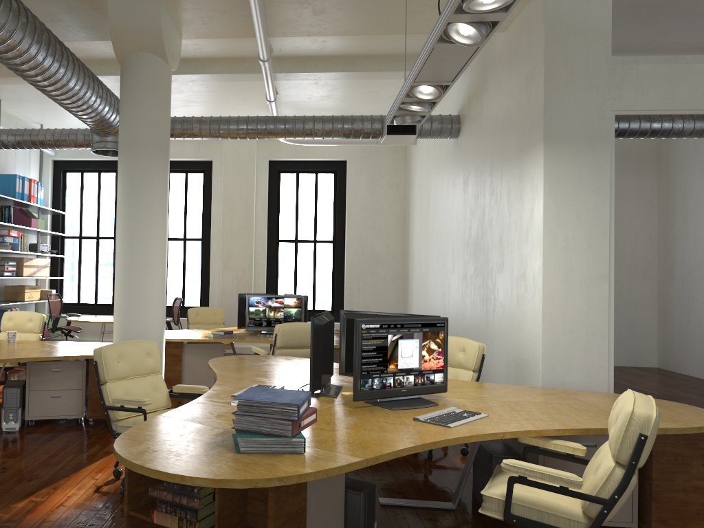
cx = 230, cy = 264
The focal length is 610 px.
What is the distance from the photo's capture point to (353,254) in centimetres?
1223

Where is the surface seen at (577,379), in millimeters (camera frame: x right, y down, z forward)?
(2947, 978, 5179)

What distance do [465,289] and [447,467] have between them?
3167 mm

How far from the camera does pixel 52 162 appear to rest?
13133 mm

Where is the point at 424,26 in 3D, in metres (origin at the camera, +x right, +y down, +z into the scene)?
(1.99, -2.43, 6.24)

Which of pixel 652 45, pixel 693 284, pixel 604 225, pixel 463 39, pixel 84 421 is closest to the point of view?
pixel 463 39

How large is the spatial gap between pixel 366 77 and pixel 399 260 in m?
4.79

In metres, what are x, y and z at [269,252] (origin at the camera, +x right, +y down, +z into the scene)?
(0.82, -0.23, 12.60)

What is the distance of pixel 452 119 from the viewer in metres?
8.06

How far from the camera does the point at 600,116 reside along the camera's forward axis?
521cm

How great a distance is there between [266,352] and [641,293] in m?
8.64

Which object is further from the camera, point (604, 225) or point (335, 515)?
point (604, 225)

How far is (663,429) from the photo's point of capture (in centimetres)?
342

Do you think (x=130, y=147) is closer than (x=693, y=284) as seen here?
Yes

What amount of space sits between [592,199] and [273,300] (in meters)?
4.21

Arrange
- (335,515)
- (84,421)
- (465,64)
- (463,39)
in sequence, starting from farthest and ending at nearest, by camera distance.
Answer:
(84,421) > (465,64) > (463,39) > (335,515)

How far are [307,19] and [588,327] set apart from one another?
388 cm

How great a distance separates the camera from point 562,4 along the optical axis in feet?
17.3

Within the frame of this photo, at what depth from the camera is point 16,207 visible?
37.6ft

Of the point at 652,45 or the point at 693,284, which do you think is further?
the point at 693,284

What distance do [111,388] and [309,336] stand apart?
318 cm

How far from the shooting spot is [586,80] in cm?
523

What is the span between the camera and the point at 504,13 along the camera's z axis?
3.06 m
